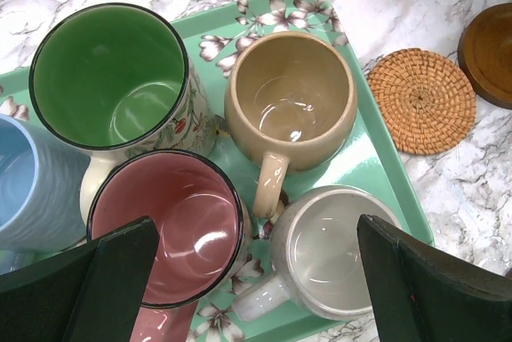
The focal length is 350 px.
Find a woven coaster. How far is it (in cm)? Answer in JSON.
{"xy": [425, 97], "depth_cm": 33.0}
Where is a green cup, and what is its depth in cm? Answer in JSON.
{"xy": [116, 90], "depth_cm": 29.6}
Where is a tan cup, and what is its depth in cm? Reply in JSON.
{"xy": [291, 99], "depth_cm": 31.1}
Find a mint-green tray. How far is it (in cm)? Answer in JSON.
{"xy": [218, 33], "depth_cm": 34.6}
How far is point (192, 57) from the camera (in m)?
0.341
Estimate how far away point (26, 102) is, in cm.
33.2
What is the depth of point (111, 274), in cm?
10.6
